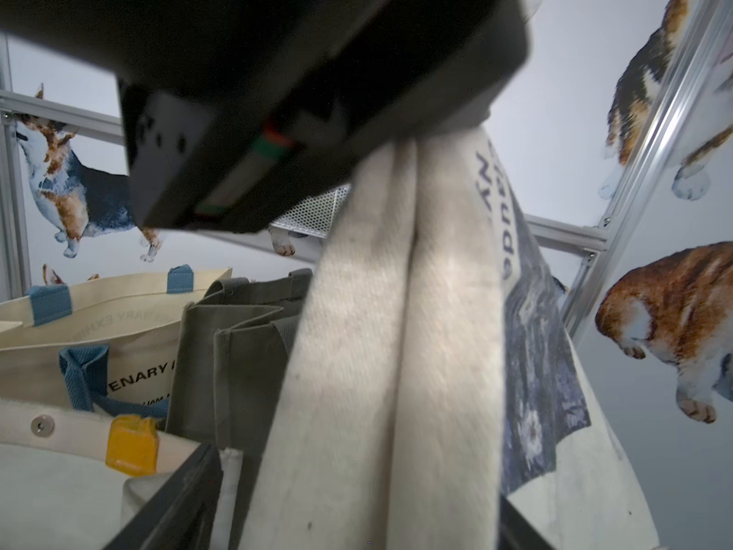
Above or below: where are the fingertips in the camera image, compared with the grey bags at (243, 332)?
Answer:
below
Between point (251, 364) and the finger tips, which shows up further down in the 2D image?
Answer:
the finger tips
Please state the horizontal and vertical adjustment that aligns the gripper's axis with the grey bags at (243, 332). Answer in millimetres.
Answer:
78 to the left, 76 down
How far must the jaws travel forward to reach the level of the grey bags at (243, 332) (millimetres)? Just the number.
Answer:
164
